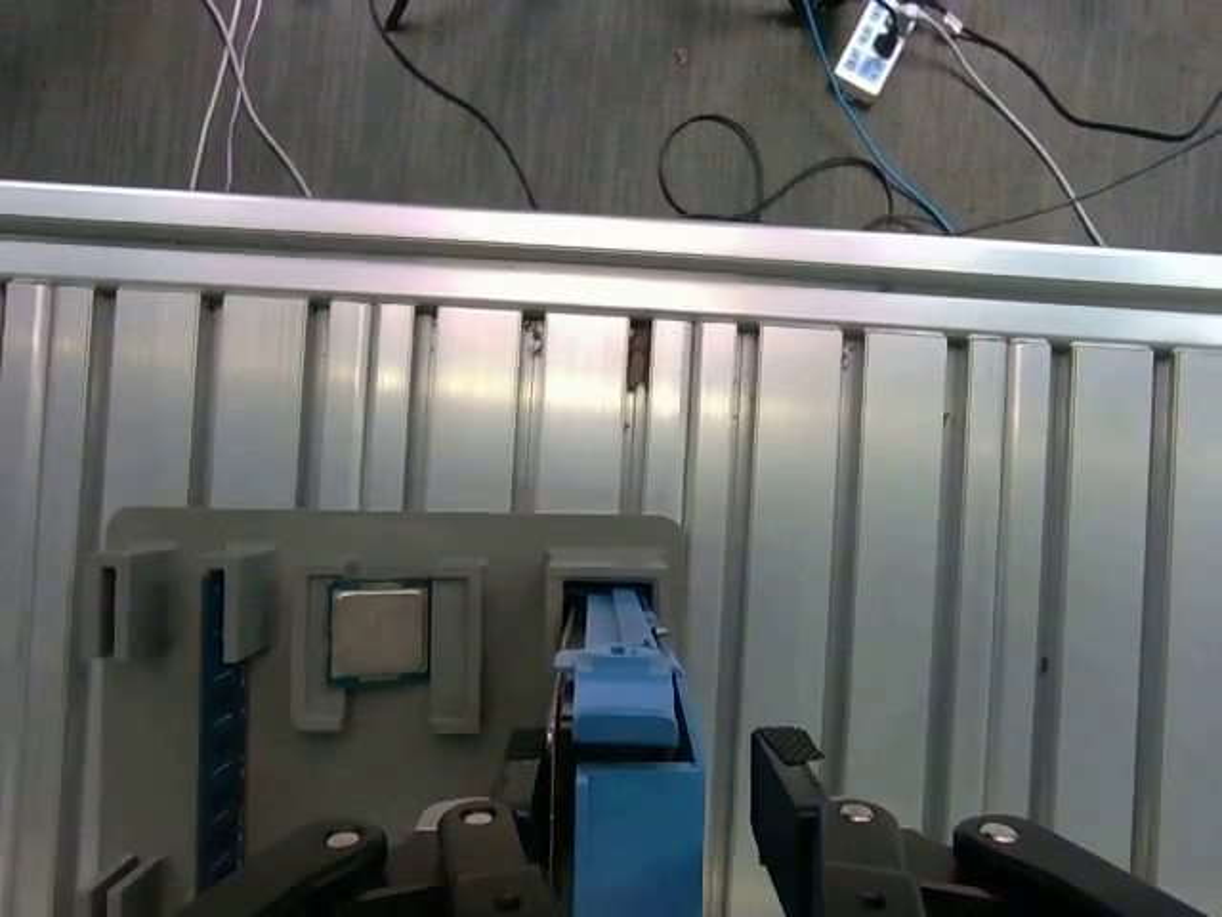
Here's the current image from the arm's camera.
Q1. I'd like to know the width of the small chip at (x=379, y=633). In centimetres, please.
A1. Approximately 3.2 cm

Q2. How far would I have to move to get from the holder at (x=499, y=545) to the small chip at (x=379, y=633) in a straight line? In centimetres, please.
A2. Approximately 5.1 cm

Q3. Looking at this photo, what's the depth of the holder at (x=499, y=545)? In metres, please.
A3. Approximately 0.269 m

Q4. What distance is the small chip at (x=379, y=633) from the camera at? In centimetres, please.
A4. Approximately 26.0 cm

